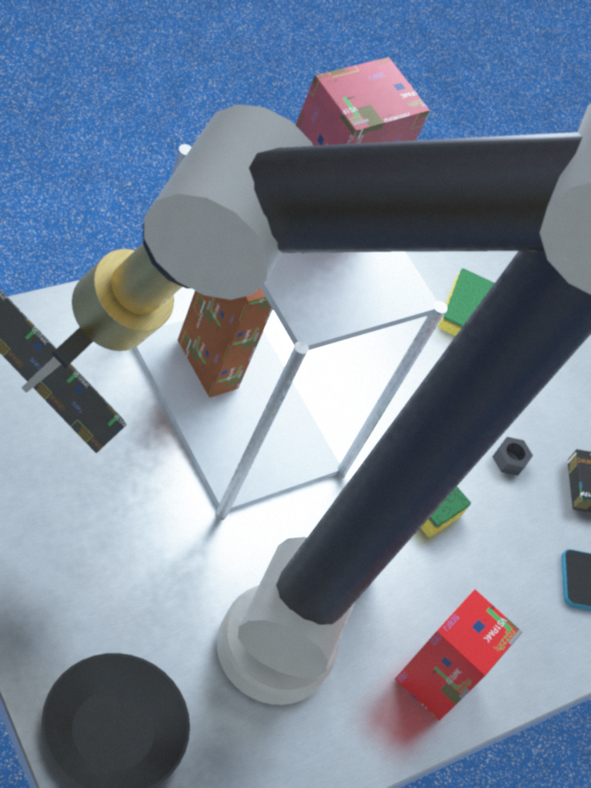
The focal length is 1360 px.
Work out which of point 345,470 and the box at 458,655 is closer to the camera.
the box at 458,655

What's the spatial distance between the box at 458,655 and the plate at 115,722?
0.34 m

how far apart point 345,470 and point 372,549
0.40 m

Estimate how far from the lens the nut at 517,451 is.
1.63 m

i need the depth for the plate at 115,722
1.32 m

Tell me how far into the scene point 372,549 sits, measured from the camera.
1.15 m

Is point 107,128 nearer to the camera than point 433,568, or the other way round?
point 433,568

